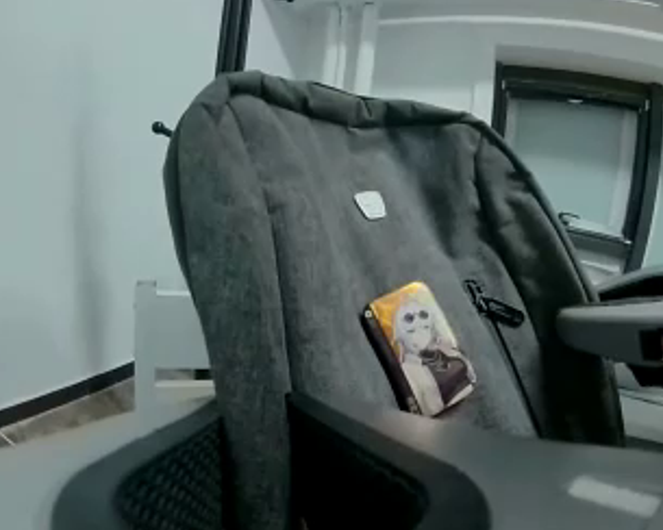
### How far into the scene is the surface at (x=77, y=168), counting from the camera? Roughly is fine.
875 mm

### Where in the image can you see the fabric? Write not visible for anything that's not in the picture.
(x=272, y=400)

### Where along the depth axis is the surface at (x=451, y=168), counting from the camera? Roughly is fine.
234 mm

